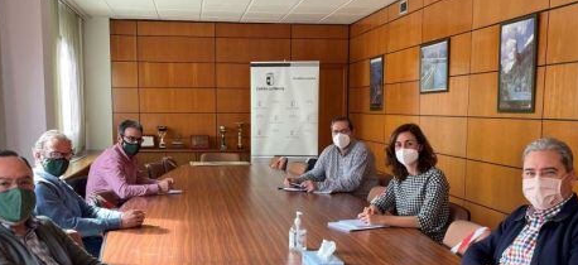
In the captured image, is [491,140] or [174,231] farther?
[491,140]

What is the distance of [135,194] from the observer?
12.1 feet

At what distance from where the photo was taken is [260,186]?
4.15 meters

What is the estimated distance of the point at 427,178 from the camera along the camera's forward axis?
301cm

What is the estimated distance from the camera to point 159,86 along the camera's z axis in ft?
26.6

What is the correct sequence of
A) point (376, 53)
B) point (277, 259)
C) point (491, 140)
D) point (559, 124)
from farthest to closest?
point (376, 53) → point (491, 140) → point (559, 124) → point (277, 259)

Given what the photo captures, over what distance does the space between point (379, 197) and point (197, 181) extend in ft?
6.07

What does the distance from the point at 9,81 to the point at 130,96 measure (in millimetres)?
4148

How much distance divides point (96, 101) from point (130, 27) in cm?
139

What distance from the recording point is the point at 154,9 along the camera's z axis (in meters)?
7.12

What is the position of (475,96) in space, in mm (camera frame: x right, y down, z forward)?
(1907, -369, 4986)

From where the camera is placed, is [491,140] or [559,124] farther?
[491,140]

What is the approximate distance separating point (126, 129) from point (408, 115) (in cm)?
389

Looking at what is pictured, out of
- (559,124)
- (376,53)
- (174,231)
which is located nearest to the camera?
(174,231)

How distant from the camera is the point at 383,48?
726cm

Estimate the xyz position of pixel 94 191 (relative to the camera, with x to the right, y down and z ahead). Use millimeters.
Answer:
(-1581, 476, 3751)

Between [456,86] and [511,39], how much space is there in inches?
39.1

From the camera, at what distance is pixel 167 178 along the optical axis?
14.3 ft

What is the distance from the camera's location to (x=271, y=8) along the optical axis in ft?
23.3

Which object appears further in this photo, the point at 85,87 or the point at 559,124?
the point at 85,87

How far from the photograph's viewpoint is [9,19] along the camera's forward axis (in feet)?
12.6

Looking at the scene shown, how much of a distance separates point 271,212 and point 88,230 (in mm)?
1141

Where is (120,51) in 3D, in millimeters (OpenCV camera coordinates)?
(-2863, -1382, 7899)
